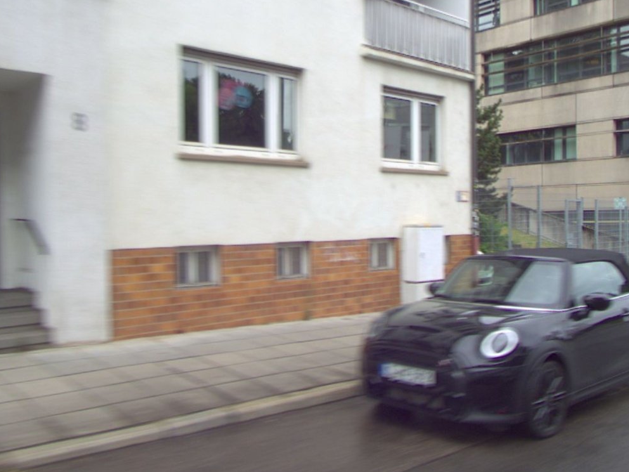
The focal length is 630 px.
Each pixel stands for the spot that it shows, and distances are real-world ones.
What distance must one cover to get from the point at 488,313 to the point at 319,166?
498 centimetres

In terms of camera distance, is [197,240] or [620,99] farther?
[620,99]

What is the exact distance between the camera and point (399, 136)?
13.8 metres

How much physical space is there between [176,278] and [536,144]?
94.4ft

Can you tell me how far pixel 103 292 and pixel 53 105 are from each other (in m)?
2.15

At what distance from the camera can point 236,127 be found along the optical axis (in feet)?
41.4

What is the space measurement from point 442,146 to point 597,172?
2248cm

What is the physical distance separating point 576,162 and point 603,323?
28.9 metres

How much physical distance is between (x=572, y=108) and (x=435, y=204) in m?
23.7

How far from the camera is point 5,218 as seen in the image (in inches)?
303

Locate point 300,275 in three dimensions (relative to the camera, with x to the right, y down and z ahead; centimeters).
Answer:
(-23, 60, 980)

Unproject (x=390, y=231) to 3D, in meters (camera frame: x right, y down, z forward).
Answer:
(1.30, -0.08, 11.00)

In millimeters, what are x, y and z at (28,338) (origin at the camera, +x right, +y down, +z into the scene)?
(-3136, 1080, 6762)

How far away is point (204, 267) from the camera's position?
9.22 m

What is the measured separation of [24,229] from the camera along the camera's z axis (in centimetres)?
770

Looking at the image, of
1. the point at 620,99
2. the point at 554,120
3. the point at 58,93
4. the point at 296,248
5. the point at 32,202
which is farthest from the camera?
the point at 554,120

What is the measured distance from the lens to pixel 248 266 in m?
8.92

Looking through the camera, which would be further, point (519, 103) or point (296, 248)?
point (519, 103)

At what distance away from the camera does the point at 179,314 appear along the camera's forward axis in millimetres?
8110

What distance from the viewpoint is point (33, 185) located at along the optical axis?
7390 mm

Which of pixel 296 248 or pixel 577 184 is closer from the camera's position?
pixel 296 248

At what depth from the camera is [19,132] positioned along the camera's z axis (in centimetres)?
772

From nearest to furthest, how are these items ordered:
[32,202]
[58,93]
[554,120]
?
[58,93], [32,202], [554,120]
